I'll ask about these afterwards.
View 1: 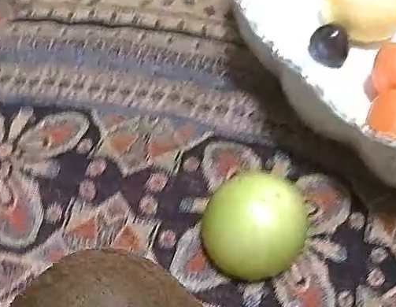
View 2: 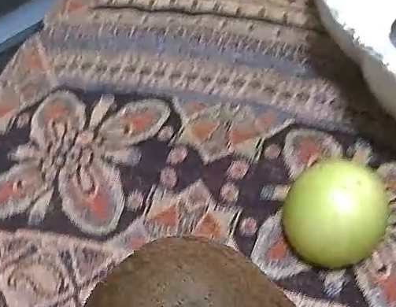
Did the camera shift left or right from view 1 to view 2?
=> left
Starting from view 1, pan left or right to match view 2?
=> left
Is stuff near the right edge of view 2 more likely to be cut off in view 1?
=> no
